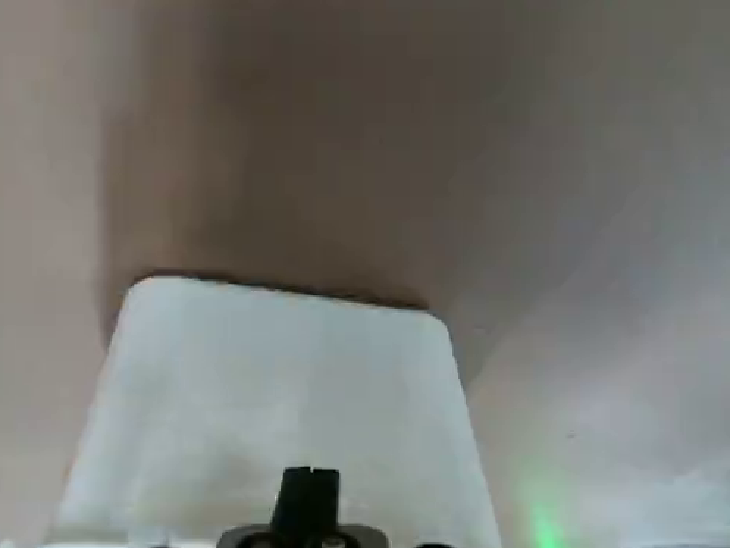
### From this vantage point, how far off is the point at (575, 59)? (Unit: metres) Return JSON.
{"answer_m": 0.158}

### Let me know the depth of the point at (669, 444). (Unit: metres) Return JSON.
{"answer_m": 0.363}

### I need to know: is the point at (216, 453) nearer the camera than the point at (129, 325) is? Return JSON.
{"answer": true}

### Does the gap between the lens and the point at (627, 149) exceed 0.09 m? Return JSON.
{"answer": true}

### How much distance lies between the point at (171, 244) and the point at (669, 444), point to point? (Unit: metres) Return JSON.
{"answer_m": 0.331}

### What's the length of the vector from the point at (627, 149) to the point at (129, 325)? (Unit: metres) Return JSON.
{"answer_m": 0.175}

### How far away does the point at (171, 244) sit from the point where this was shot? (Unit: metres) Return JSON.
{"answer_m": 0.204}

